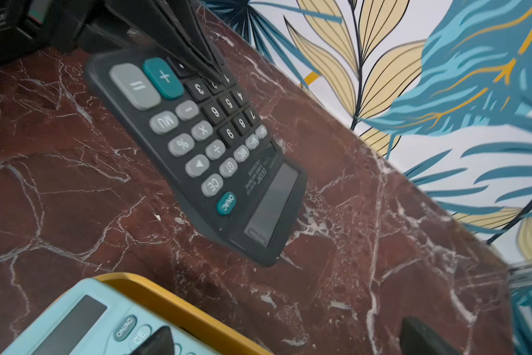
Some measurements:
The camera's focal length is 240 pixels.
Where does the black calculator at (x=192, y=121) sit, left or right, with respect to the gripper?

Left for the black calculator at (x=192, y=121).

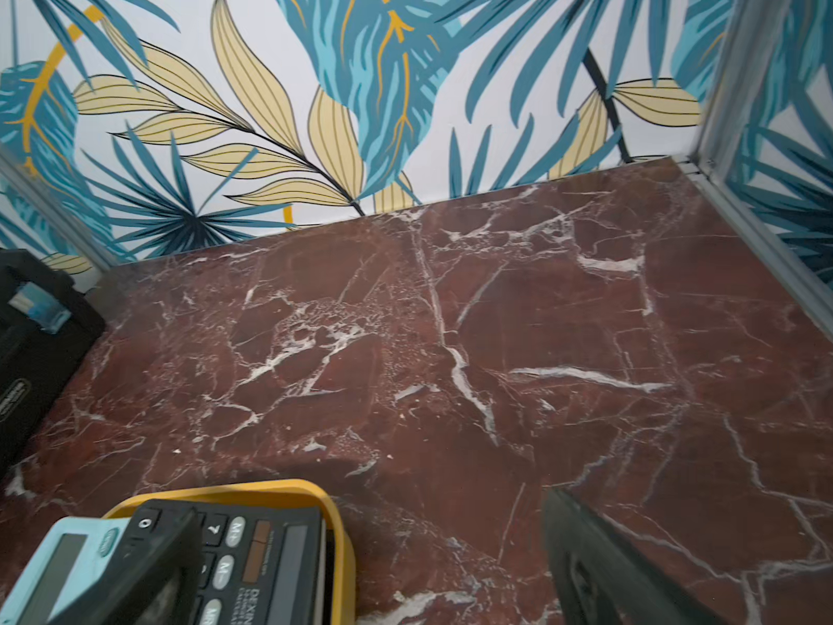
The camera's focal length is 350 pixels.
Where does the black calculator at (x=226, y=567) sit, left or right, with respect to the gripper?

Left for the black calculator at (x=226, y=567).

